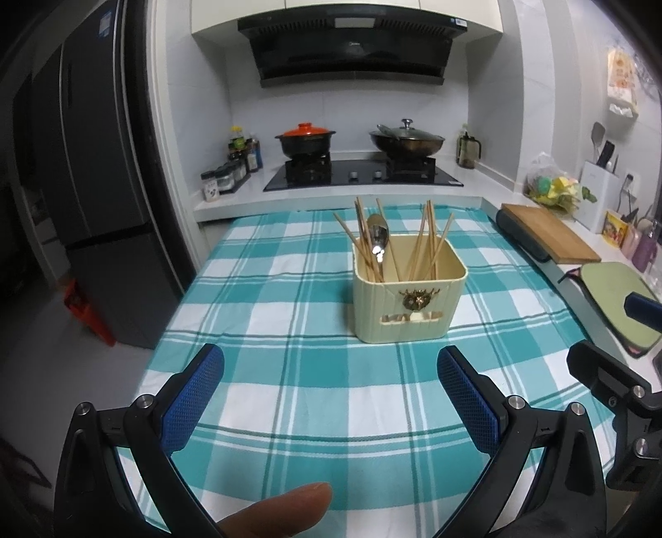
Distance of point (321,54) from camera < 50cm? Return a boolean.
false
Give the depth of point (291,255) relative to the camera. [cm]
60.6
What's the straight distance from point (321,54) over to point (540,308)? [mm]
1183
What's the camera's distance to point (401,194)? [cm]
76.4
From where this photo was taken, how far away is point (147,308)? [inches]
40.2
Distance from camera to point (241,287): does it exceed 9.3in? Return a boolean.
true
